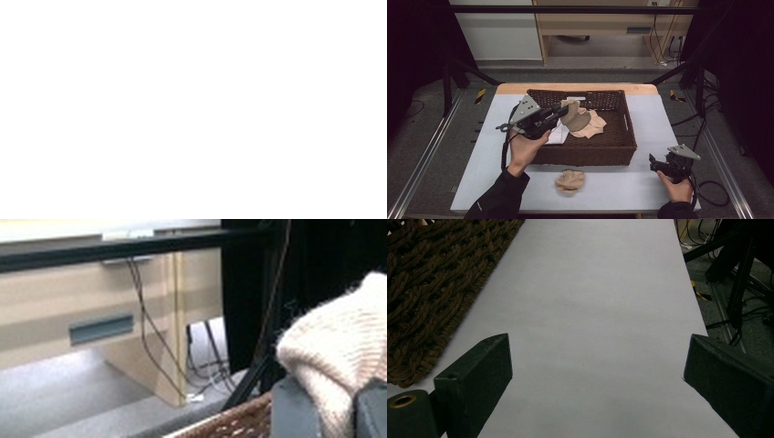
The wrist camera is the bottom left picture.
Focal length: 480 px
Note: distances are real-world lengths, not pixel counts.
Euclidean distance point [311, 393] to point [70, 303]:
1.52 meters
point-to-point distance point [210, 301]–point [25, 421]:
0.81 meters
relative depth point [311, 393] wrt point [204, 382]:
-1.86 meters
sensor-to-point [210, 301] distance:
1.86 meters
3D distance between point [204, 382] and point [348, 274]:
0.74 meters
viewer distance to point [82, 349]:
1.62 meters
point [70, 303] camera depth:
1.56 meters
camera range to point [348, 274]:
1.56 meters
